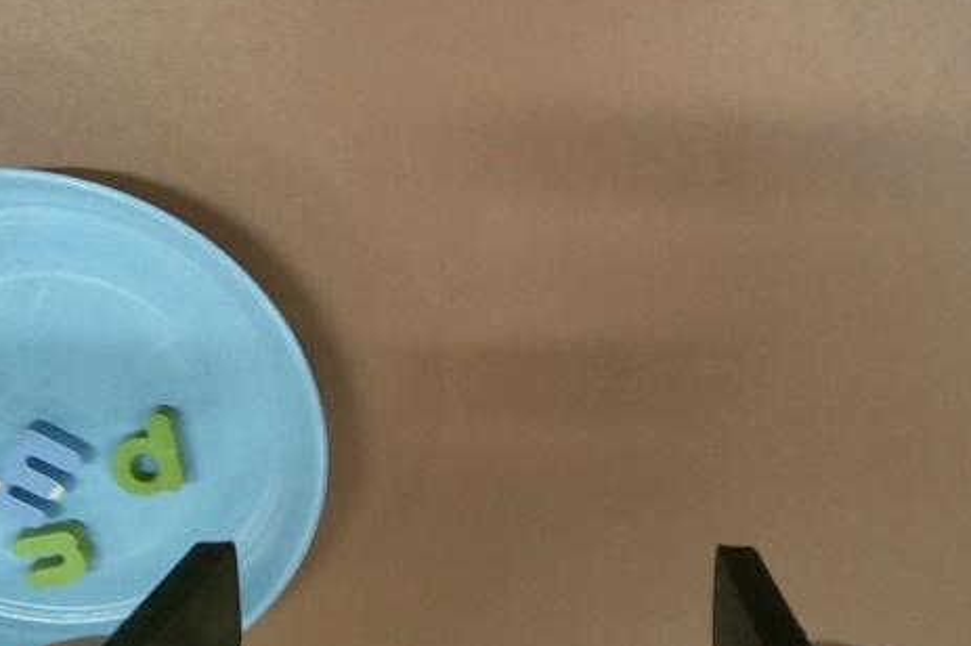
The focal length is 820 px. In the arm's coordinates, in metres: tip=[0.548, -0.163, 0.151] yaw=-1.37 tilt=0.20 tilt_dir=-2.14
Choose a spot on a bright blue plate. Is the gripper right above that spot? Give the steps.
Bright blue plate: pixel (78, 403)
Where the gripper would land: (442, 353)
Error right in the image: about -0.136 m
Error up in the image: about -0.010 m
Image right, in the arm's axes = (cos(yaw), sin(yaw)) = (cos(-1.37), sin(-1.37)) = (0.199, -0.980)
Image up, in the arm's axes = (-sin(yaw), cos(yaw)) = (0.980, 0.199)
Move = error right * image right + error up * image up = -0.136 * (0.199, -0.980) + (-0.010) * (0.980, 0.199) = (-0.037, 0.131) m
New position = tip + move = (0.548, -0.163) + (-0.037, 0.131) = (0.511, -0.032) m
Length of the move = sqrt((-0.037)^2 + 0.131^2) = 0.136 m
Lined up (within 0.02 m)? 0.136 >= 0.02, so no
